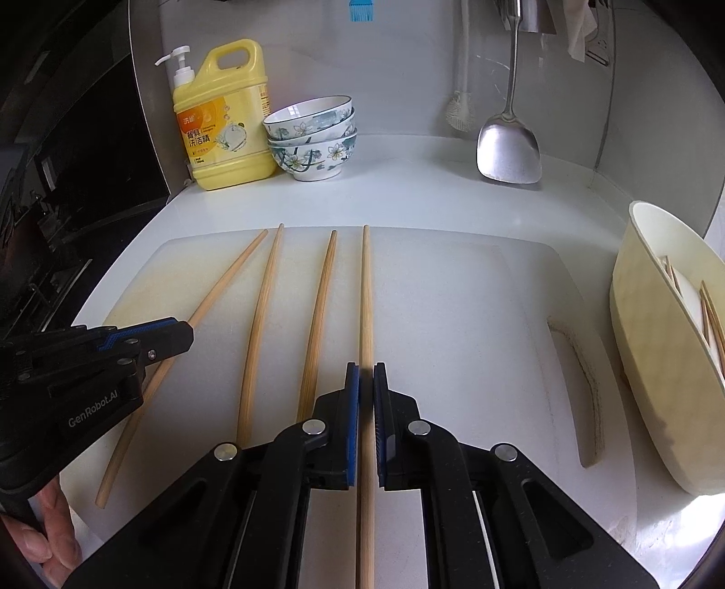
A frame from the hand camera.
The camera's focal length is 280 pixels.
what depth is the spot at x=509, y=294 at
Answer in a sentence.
From where the picture was taken, the spot at x=509, y=294 is about 16.7 cm away.
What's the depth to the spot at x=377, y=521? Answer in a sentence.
The z-distance from the camera to the spot at x=377, y=521 is 8.7 cm.
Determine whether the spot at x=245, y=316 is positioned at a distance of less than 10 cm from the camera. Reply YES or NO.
NO
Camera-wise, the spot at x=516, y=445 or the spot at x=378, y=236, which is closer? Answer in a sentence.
When the spot at x=516, y=445 and the spot at x=378, y=236 are compared by distance to the camera, the closer is the spot at x=516, y=445.
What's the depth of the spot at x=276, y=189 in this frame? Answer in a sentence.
Seen from the camera, the spot at x=276, y=189 lies at a depth of 32.2 cm.
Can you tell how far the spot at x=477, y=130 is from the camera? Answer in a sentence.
Seen from the camera, the spot at x=477, y=130 lies at a depth of 32.4 cm.
